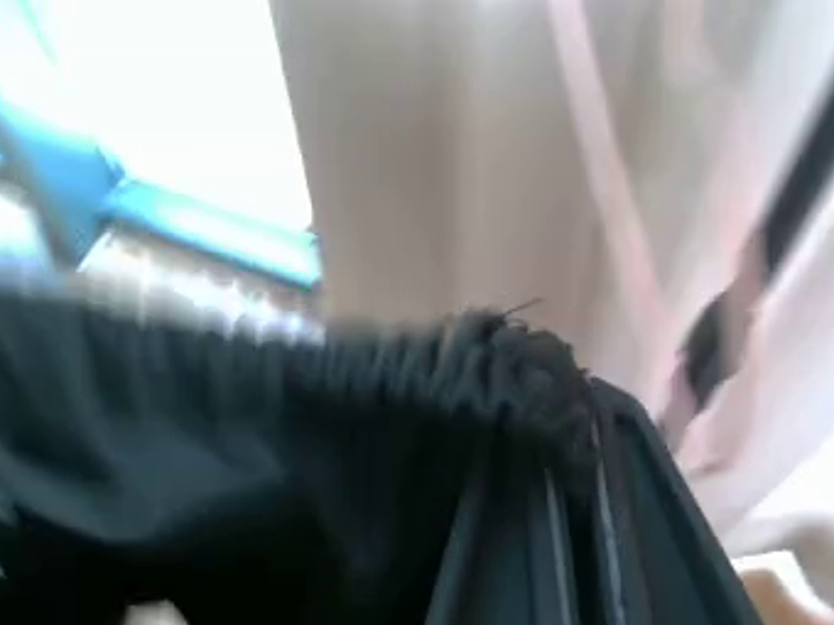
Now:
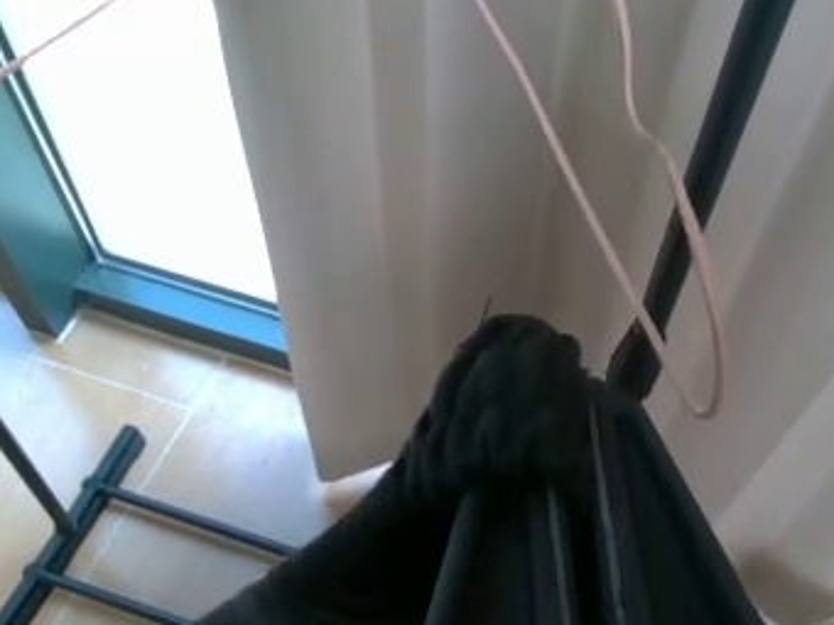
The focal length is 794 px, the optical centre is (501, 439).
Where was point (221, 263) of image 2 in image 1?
[254, 196]
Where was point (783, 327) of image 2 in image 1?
out of view
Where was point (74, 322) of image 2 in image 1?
[99, 246]
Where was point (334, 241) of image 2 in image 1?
[370, 170]
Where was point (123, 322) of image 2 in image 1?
[151, 246]
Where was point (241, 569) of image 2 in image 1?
hidden
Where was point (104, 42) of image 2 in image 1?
out of view
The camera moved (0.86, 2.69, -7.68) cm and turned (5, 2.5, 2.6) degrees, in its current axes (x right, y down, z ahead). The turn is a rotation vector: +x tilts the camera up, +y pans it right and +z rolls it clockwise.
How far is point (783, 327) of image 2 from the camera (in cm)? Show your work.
In image 1: out of view, so can't triangulate
Estimated depth ≈ 77.1 cm
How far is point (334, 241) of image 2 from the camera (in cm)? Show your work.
In image 1: (370, 170)
Lens distortion: small
Corrected for the turn = (370, 170) rotated by (-5, -2.5, -2.6) degrees = (327, 250)
Shift in y = 250 − 241 = 9 px, too small to triangulate
Estimated depth ≈ 88.9 cm
